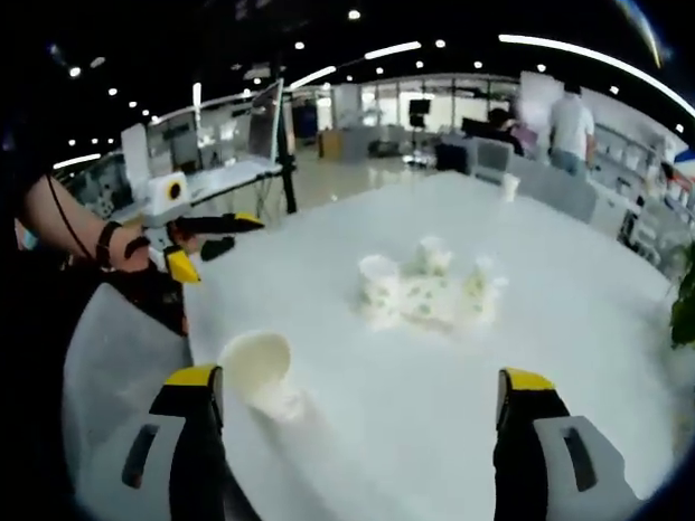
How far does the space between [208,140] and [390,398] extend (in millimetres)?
6437

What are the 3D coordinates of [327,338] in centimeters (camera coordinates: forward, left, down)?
(30.9, 2.8, 10.5)

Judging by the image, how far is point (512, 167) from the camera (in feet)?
2.717

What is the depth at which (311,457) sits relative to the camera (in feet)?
0.572

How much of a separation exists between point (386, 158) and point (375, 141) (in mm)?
497

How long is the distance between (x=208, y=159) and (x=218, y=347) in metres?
6.192

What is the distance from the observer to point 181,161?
4504mm

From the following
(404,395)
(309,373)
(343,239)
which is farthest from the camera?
(343,239)

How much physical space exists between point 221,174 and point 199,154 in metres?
5.709

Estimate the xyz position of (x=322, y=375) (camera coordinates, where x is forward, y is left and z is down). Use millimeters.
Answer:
(261, 31, 137)

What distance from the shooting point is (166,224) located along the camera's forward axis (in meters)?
0.247

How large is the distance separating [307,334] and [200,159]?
20.741ft

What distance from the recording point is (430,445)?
17.4 centimetres

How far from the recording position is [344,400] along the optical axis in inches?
9.09

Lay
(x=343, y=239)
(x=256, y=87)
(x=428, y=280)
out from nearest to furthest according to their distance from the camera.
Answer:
(x=428, y=280), (x=343, y=239), (x=256, y=87)

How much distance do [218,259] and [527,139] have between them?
313.5 cm

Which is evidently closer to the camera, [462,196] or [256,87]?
[462,196]

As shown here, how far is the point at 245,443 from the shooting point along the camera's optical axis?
183 mm

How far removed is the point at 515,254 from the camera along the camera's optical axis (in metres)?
0.438

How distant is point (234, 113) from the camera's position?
14.991ft

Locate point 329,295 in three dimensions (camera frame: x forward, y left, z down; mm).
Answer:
(382, 29, 57)

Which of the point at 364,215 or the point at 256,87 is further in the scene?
the point at 256,87

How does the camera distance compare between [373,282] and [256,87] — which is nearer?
[373,282]
